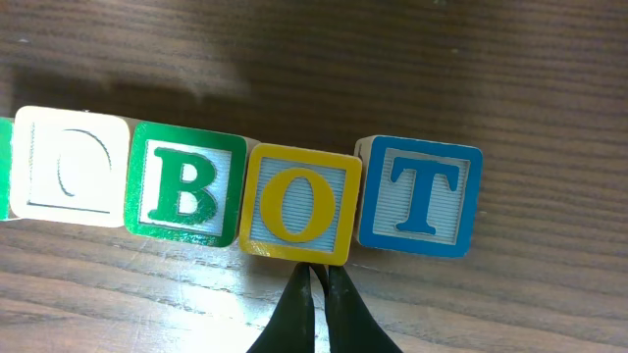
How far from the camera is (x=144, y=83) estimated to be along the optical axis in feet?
0.365

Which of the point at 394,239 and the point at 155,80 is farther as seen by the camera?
the point at 155,80

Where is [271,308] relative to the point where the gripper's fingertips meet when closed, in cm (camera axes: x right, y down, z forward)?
(-1.4, 1.4, 2.2)

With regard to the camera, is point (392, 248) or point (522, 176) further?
point (522, 176)

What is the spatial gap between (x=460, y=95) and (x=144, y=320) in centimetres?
14.1

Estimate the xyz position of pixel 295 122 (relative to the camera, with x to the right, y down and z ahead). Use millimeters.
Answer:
(-5, -19, 112)

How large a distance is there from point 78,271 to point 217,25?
0.335 feet

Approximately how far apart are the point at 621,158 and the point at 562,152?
0.84 inches

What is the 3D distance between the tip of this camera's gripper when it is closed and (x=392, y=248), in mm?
28

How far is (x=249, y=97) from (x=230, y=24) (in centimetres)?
2.6

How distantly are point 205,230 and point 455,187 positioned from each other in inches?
2.64

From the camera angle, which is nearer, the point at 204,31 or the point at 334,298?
the point at 334,298

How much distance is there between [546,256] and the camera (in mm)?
116

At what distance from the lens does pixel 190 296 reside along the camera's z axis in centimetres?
11.7

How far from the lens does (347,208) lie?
0.084m

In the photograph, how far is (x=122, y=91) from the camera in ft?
0.365

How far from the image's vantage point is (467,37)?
11.1cm

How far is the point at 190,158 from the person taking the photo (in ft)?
0.272

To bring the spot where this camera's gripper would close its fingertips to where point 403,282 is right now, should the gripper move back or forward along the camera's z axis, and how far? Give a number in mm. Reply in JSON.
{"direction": "forward", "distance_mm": 22}

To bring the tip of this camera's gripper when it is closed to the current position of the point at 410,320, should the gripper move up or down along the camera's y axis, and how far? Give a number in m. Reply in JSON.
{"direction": "down", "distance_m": 0.019}

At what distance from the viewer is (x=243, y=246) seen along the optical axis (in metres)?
0.085

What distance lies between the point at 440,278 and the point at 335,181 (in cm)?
6.4

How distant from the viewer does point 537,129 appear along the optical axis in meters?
0.113

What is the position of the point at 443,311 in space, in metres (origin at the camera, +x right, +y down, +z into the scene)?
(0.049, 0.050, 0.117)

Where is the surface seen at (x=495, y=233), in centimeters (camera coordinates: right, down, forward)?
(6.7, 2.1, 11.5)
